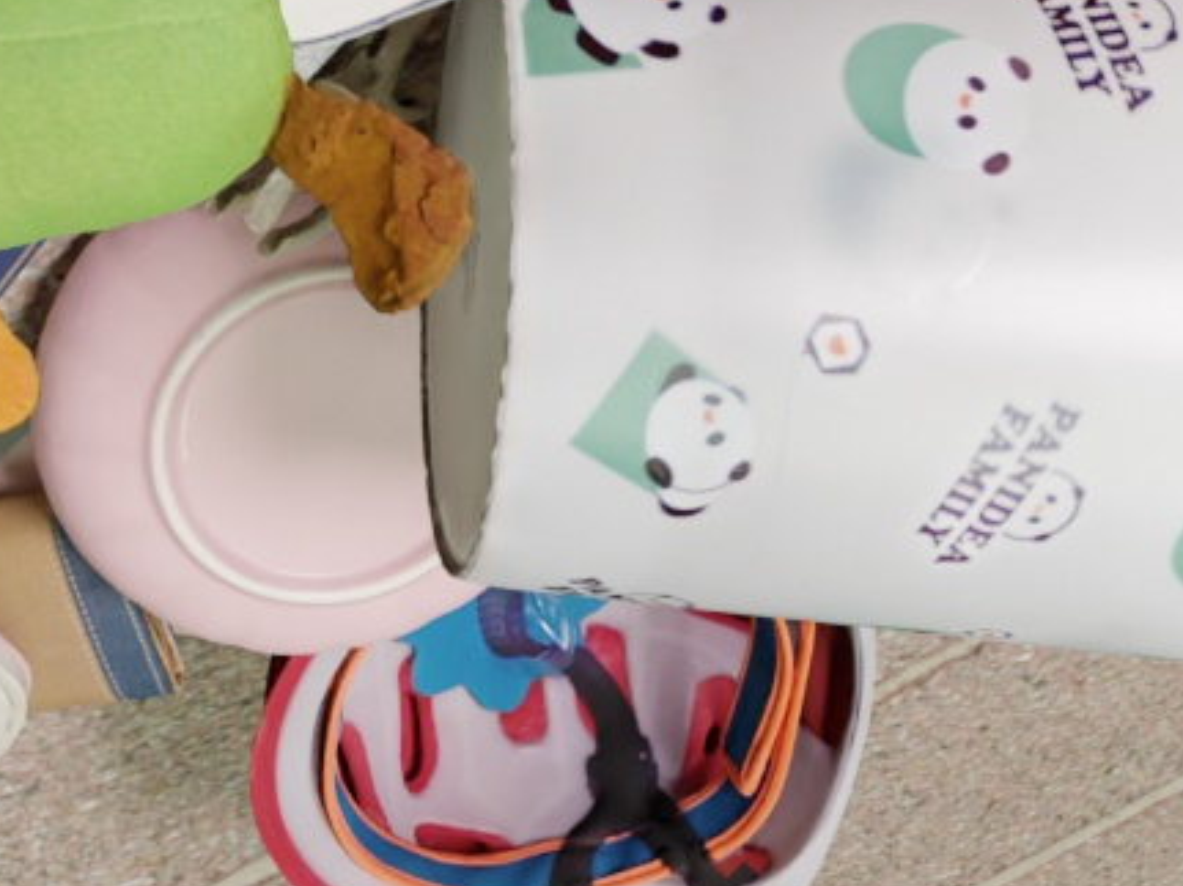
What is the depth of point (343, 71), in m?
0.766
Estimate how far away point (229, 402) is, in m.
0.811
